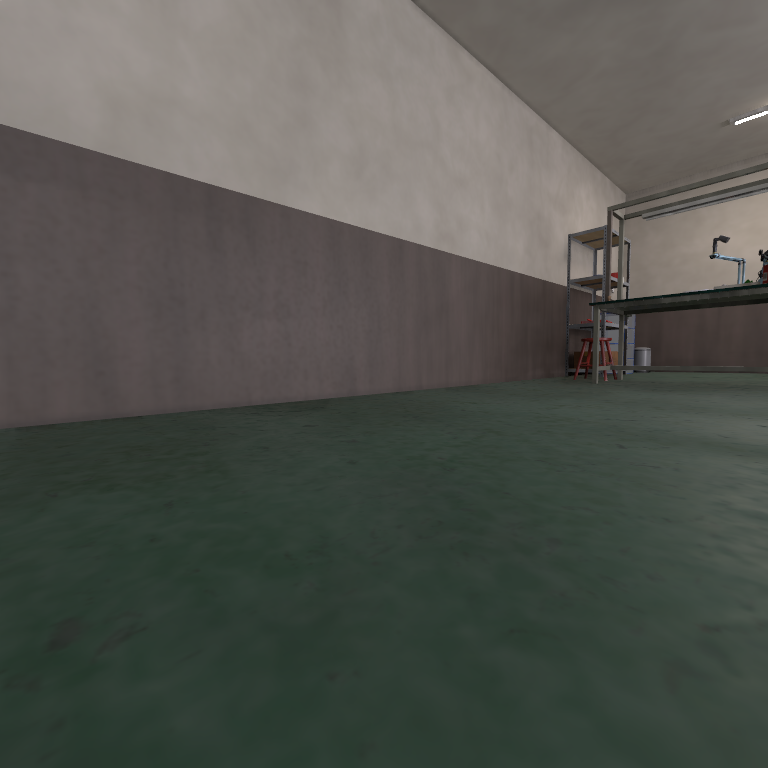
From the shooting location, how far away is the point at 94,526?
573 mm

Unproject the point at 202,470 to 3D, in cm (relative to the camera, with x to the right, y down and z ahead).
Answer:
(-42.0, 20.0, 86.0)

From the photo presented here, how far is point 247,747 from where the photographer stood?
0.244 metres

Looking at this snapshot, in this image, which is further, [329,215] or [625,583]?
[329,215]

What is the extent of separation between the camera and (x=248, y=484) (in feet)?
2.491

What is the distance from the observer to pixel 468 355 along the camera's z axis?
11.196ft

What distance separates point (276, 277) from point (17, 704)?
208.6cm

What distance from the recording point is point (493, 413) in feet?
5.542

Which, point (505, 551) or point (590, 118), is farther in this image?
point (590, 118)

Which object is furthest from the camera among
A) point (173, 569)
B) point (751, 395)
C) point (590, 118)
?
point (590, 118)

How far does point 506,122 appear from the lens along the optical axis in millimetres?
3664

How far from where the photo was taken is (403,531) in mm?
546

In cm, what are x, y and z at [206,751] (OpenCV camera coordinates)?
(-11.5, 23.9, 24.1)

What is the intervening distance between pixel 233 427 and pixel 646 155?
6.229m

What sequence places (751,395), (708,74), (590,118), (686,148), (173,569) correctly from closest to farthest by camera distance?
(173,569)
(751,395)
(708,74)
(590,118)
(686,148)

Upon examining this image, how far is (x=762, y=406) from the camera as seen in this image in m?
1.824

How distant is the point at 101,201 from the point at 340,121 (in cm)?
152.1

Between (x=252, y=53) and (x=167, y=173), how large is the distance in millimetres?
879

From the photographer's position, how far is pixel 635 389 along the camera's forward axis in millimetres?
2828

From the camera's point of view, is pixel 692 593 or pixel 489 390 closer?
pixel 692 593

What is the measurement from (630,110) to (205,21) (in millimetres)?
4314

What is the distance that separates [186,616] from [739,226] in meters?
7.354

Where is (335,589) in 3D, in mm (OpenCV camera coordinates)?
(-54, 227, 410)
